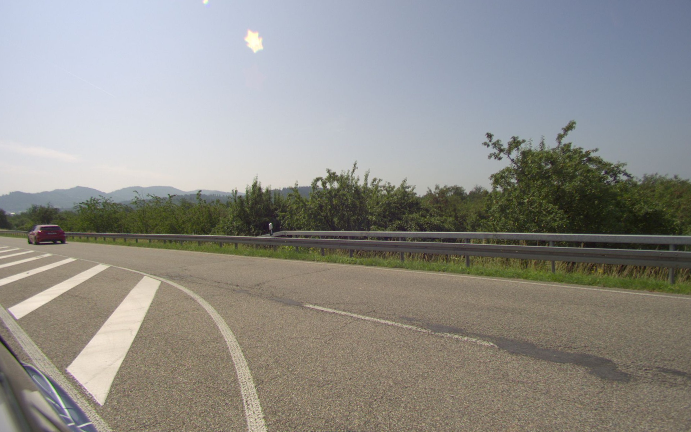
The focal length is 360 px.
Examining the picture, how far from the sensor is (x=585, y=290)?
6.48 meters

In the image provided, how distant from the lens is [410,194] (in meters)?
19.8

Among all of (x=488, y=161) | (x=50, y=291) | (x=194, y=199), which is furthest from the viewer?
(x=194, y=199)

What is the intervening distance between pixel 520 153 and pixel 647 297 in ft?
30.3

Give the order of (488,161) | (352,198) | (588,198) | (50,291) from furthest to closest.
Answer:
(352,198) > (488,161) > (588,198) > (50,291)

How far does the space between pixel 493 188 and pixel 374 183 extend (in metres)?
8.20

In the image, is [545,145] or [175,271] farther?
[545,145]

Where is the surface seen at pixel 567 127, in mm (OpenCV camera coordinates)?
(8854, -3303, 13985)

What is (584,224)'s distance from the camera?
11774mm

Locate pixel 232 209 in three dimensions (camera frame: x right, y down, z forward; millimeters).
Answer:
(-7087, -322, 23675)

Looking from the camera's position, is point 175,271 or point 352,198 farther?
point 352,198

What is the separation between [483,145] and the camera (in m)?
13.3

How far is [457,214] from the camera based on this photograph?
3150 centimetres

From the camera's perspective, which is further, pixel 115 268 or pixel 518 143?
pixel 115 268

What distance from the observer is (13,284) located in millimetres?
9772

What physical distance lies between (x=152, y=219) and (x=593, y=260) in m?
37.9

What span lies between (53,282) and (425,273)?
10.3 m

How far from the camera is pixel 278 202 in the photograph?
24.3 m

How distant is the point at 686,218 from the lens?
11424 mm

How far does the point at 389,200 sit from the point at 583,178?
8.40 meters

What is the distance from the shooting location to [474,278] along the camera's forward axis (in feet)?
26.9

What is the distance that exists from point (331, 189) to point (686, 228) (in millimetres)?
13658

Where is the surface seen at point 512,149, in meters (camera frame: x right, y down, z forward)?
(6.12, -2.25, 12.73)
